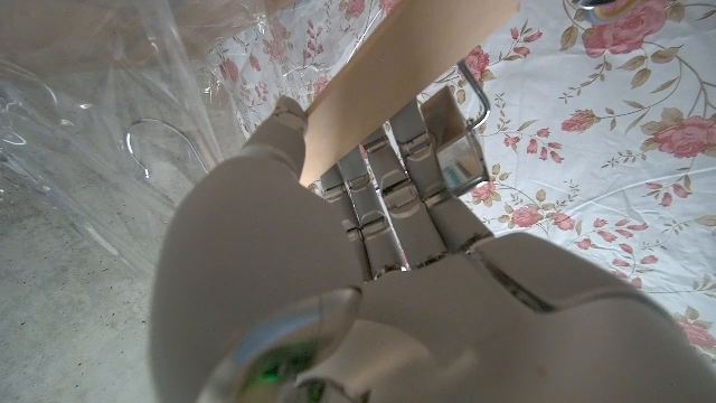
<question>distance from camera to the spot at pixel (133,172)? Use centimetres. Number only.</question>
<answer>82.9</answer>
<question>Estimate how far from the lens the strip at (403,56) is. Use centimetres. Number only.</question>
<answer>10.2</answer>
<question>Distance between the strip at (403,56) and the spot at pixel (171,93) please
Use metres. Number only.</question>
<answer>1.093</answer>
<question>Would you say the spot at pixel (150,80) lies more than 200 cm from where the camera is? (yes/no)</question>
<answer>No.</answer>
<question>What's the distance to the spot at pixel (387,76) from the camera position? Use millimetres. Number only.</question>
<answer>107</answer>
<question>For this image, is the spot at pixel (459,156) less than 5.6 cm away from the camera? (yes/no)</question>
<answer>No.</answer>
